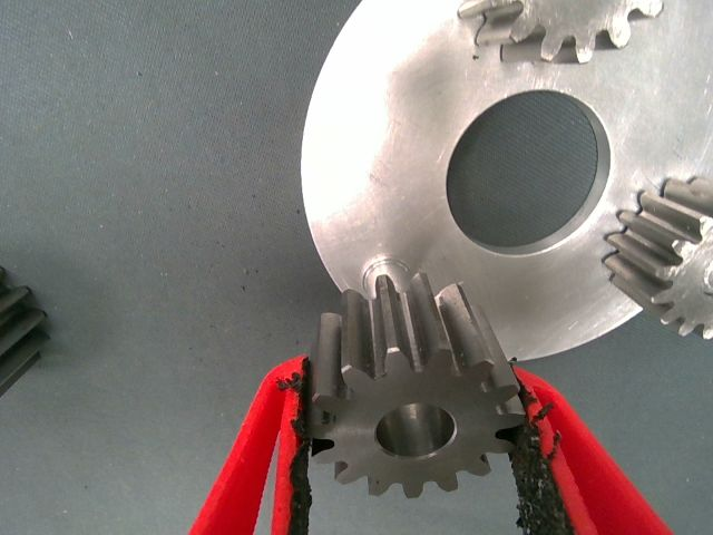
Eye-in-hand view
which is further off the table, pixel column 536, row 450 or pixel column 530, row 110 Pixel column 536, row 450 is higher.
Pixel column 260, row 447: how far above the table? It's 8.5 cm up.
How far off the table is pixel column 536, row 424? Its height is 8.1 cm.
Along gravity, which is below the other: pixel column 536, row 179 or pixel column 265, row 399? Pixel column 536, row 179 is lower.
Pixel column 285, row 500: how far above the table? Its height is 9.1 cm.
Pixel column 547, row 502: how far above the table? It's 9.0 cm up.
